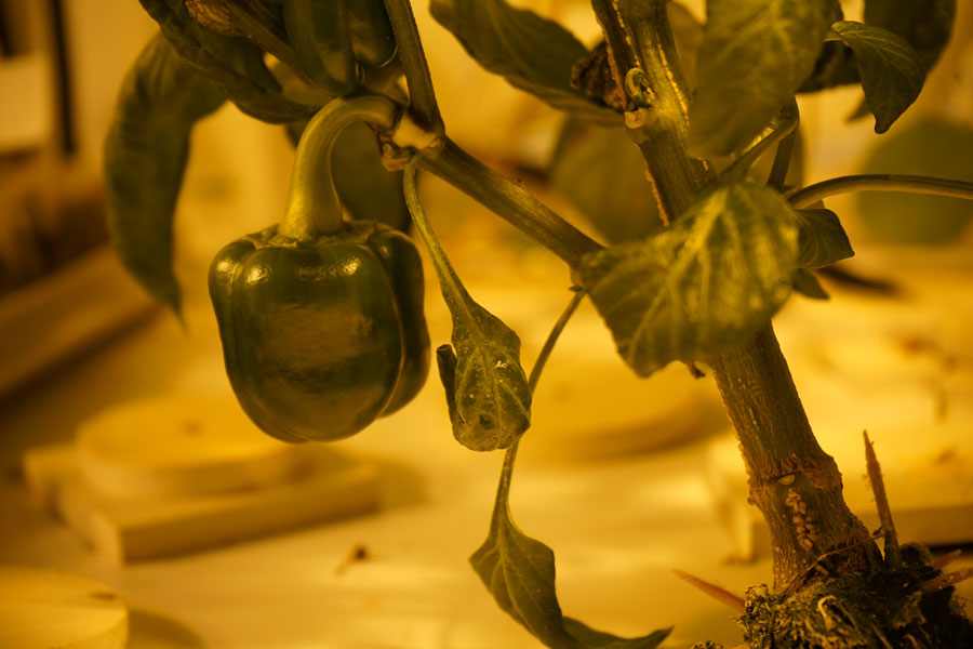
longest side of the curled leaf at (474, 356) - 0.09 m
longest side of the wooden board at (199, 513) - 0.16 m
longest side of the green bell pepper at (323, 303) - 0.11 m
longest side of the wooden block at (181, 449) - 0.11 m
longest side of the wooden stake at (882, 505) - 0.04 m
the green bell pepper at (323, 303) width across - 0.07 m
